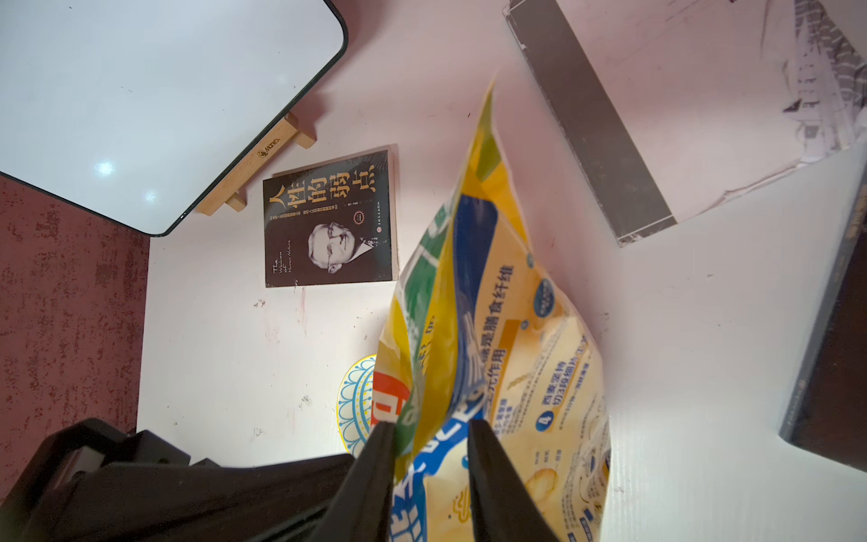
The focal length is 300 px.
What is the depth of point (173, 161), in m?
0.387
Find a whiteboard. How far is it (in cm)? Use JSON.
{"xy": [142, 91], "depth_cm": 32.8}
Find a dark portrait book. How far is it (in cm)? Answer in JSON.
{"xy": [329, 202], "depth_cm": 39.3}
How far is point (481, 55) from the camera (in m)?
0.334
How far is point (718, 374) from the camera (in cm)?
25.0
